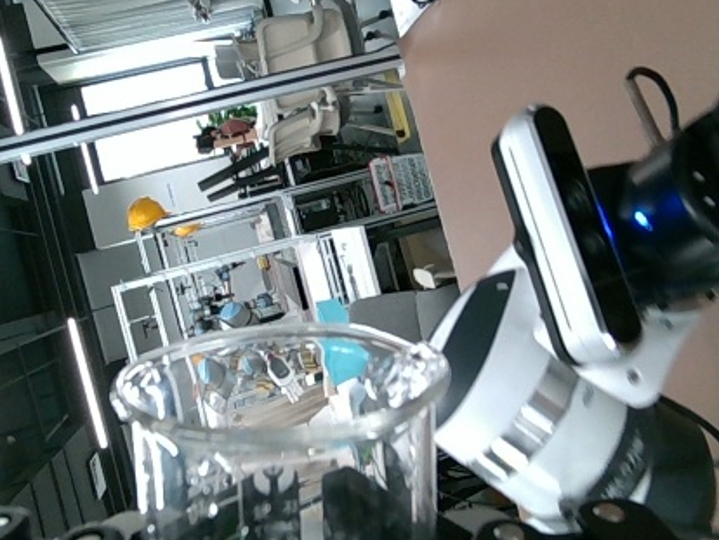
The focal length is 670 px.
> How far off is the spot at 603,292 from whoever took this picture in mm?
The spot at 603,292 has a depth from the camera of 223mm.
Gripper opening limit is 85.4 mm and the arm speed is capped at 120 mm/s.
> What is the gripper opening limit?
The gripper opening limit is 85.4 mm.
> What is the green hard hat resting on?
The hard hat is yellow, not green, and it rests on a metal frame.
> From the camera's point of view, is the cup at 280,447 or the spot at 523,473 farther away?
Of the spot at 523,473 and the cup at 280,447, the one with the larger depth is the spot at 523,473.
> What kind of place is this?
a robotics lab or workshop
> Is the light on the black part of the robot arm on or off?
on
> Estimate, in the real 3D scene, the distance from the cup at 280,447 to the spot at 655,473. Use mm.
The spot at 655,473 lies at a distance from the cup at 280,447 of about 218mm.
